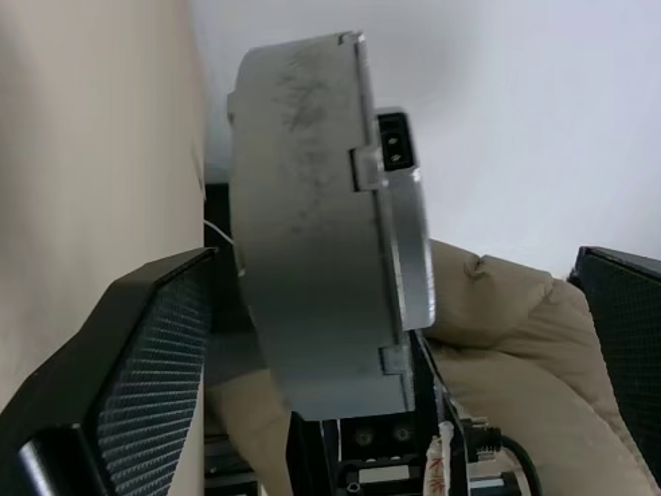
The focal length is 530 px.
The distance between the lens and the point at (321, 213) is 86 mm.
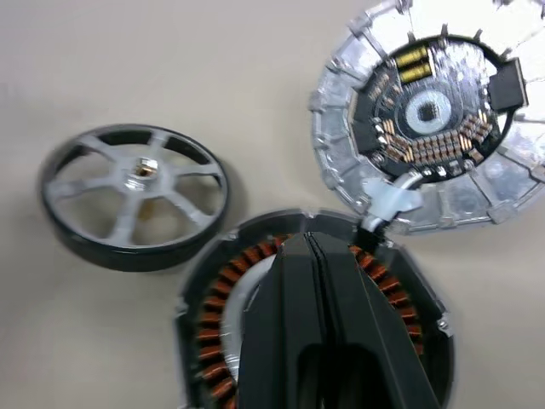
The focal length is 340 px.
The distance between the lens and the point at (381, 193) is 131 mm.
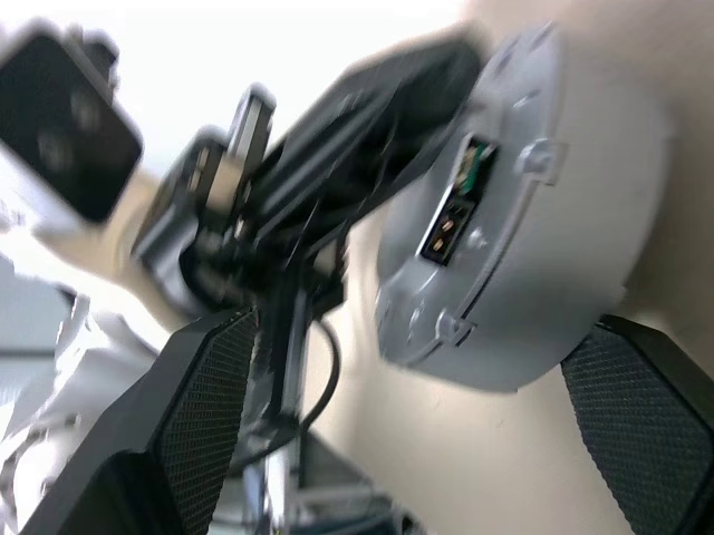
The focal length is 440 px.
The distance between the lens and the point at (433, 358) is 84 mm.
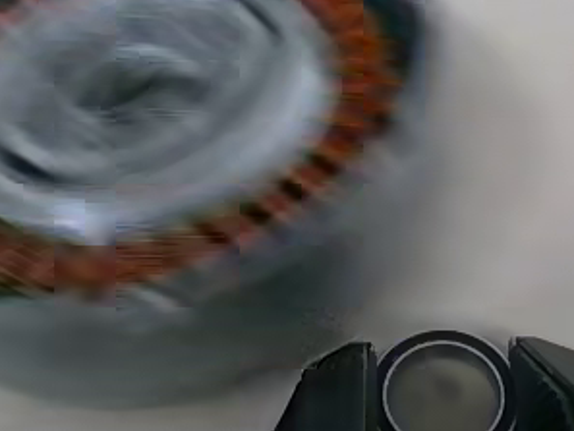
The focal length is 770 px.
The distance between the lens and the point at (188, 101) is 117 mm.
